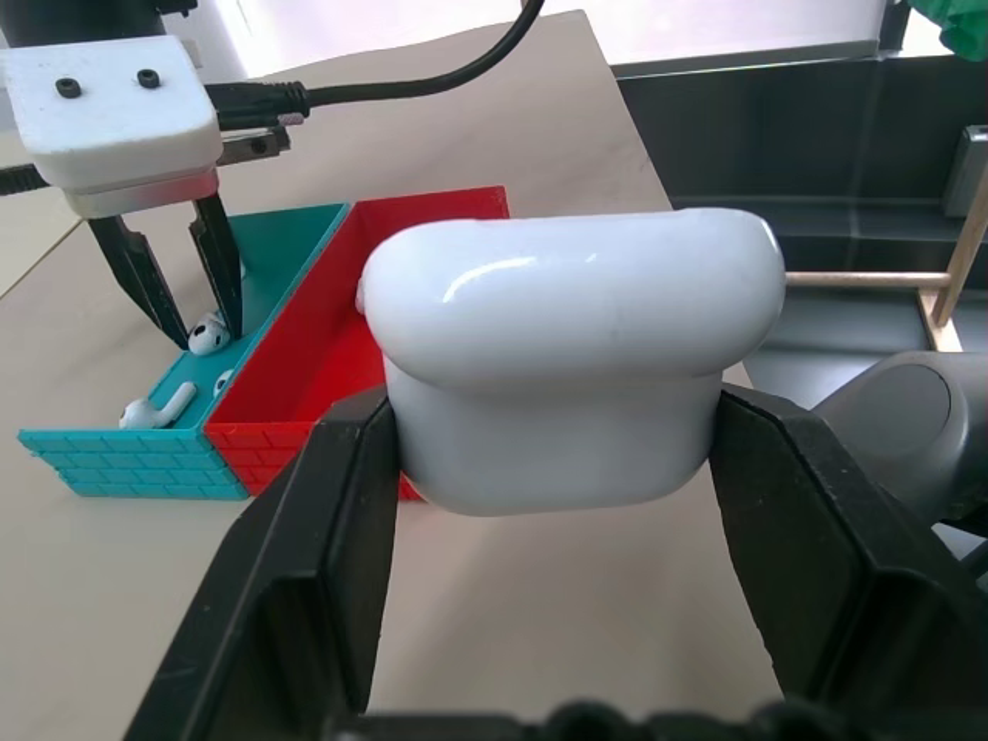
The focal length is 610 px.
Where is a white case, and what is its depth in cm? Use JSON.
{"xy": [564, 355], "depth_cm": 7.2}
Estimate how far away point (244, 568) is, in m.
0.062
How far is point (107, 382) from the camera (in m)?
0.265
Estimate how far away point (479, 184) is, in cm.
34.7
